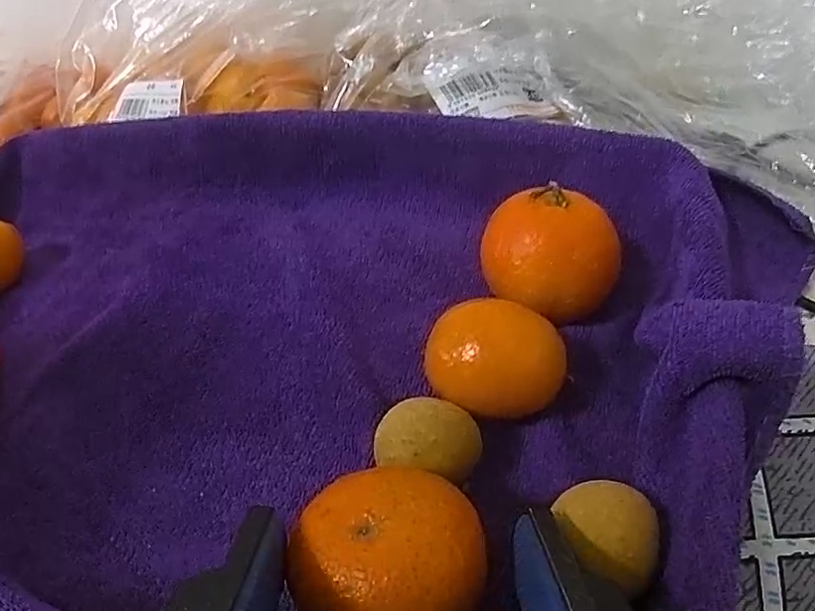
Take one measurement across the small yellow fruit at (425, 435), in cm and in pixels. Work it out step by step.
Actual size: about 2.4 cm
Opposite edges: (378, 425), (481, 449)
Size in pixels = sqrt((481 - 378)^2 + (449 - 425)^2) = 106 px
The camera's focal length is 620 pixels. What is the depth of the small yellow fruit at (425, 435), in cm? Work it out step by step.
Distance from the camera = focal length * actual size / size in pixels = 620 * 2.4 / 106 = 14.0 cm
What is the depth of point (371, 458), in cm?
15.6
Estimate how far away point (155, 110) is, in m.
0.275
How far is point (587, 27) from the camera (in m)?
0.239
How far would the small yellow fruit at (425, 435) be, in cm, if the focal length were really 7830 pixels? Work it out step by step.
Distance from the camera = focal length * actual size / size in pixels = 7830 * 2.4 / 106 = 177.3 cm
